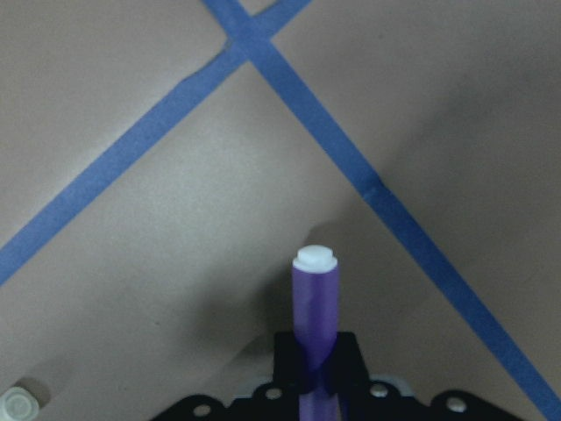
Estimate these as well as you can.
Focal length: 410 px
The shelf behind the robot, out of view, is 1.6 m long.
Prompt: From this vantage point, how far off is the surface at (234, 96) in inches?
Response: Around 5.8 inches

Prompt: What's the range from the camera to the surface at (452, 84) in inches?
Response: Around 5.8 inches

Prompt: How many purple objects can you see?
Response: There is one purple object.

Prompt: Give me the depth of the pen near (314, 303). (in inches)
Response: Around 5.2 inches

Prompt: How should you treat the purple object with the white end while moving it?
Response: Grip firmly, without squeezing hard

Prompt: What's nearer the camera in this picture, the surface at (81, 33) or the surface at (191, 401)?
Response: The surface at (191, 401)

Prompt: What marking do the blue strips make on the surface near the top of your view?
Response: They cross each other in an X shape.

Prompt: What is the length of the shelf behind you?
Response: 1.6 m

